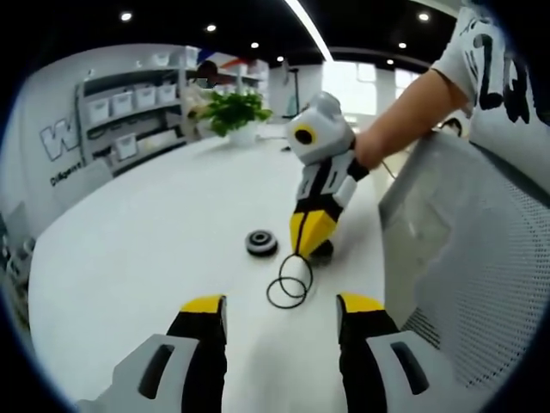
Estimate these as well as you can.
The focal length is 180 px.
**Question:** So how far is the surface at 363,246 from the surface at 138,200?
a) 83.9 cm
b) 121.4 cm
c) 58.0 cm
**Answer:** c

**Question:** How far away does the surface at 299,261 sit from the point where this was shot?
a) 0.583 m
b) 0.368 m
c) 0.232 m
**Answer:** c

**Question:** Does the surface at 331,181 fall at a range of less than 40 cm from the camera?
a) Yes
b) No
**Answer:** a

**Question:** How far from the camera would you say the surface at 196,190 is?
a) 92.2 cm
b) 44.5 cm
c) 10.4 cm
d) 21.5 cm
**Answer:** b

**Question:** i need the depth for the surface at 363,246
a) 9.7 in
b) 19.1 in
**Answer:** a

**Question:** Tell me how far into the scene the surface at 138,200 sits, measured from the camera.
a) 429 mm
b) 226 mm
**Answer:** a

